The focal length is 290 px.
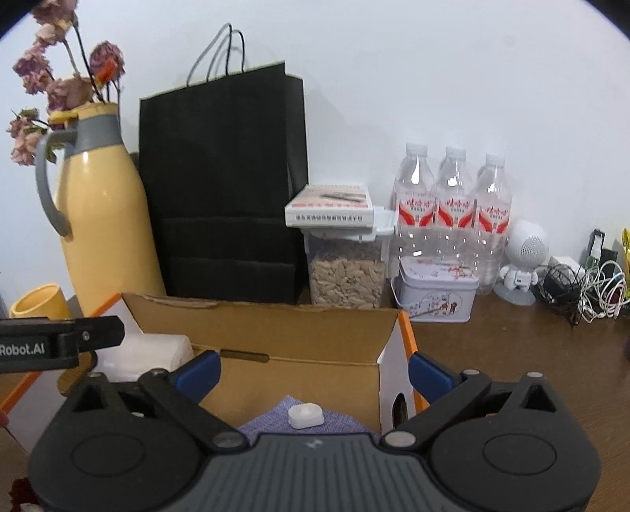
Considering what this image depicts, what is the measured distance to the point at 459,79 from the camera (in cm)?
32.8

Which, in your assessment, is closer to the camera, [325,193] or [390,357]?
[390,357]

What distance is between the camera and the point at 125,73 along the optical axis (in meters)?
0.384

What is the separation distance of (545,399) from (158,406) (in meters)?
0.113

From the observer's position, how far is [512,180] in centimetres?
38.1

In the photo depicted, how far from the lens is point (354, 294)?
0.375m

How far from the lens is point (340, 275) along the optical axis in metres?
0.366

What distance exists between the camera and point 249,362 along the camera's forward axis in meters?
0.302

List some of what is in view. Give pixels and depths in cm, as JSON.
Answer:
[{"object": "small white cap", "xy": [305, 416], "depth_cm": 21.0}, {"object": "cardboard box", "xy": [315, 335], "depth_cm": 28.6}, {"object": "brown table", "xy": [512, 355], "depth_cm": 29.3}]

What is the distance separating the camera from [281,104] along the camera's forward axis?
0.964ft

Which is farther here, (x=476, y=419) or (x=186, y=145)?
(x=186, y=145)

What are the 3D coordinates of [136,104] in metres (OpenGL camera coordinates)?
(-0.352, 0.351, -0.415)

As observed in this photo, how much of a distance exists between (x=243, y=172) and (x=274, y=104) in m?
0.096

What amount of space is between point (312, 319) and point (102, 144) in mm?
326

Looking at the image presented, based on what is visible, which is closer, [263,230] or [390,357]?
[390,357]

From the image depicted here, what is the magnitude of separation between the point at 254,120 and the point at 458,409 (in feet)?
1.171

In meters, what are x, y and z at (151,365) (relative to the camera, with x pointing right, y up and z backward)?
(-0.156, -0.078, -0.240)

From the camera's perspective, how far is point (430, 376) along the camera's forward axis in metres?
0.107
